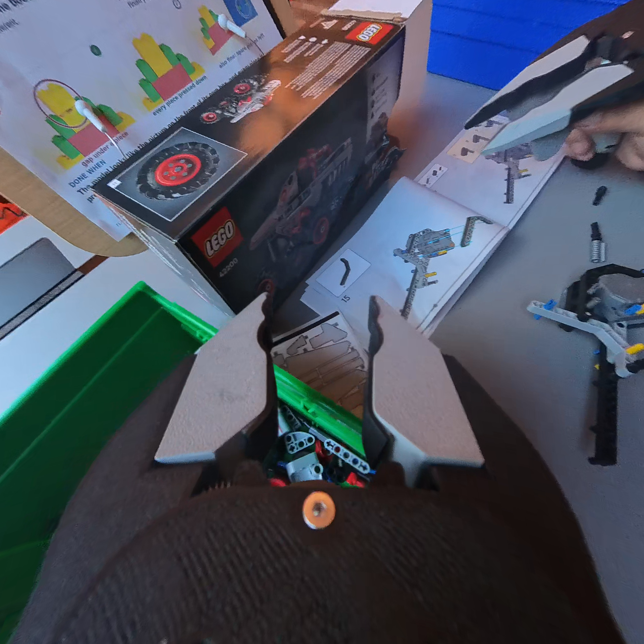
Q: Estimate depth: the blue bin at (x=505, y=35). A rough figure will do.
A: About 0.35 meters.
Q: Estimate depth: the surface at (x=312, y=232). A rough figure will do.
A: About 0.26 meters.
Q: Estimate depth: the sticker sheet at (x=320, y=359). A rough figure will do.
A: About 0.26 meters.
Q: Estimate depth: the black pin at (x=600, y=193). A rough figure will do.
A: About 0.30 meters.
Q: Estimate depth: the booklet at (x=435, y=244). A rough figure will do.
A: About 0.28 meters.
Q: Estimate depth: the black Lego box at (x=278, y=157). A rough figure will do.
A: About 0.18 meters.
